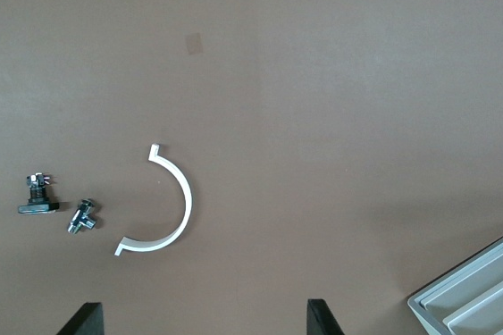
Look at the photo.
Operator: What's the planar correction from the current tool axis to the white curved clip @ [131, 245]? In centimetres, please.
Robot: 15.0 cm to the left and 8.4 cm down
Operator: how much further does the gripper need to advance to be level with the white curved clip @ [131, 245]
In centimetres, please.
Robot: ~39.9 cm
